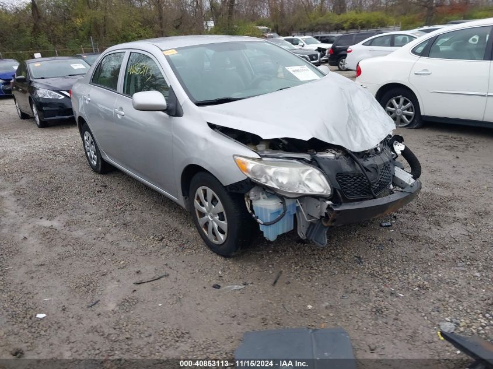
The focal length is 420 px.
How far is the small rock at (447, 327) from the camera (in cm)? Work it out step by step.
Opposite edges: (439, 327), (455, 327)
Physical size ~ 10.5 cm
Size in pixels = 455 - 439 = 16 px
Depth = focal length * physical size / size in pixels = 420 * 10.5 / 16 = 275.6 cm
